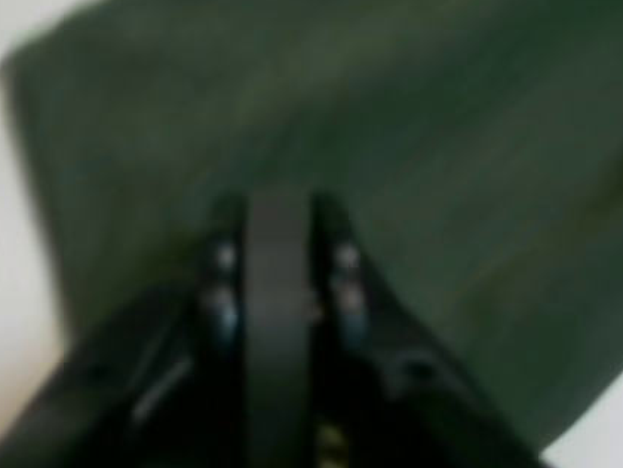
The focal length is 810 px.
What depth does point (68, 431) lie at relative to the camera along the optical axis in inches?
2.93

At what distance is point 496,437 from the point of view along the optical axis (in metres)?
0.076

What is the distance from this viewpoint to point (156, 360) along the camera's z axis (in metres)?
0.087

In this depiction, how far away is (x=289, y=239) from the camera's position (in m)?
0.105

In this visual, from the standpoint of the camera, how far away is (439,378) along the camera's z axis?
0.085m
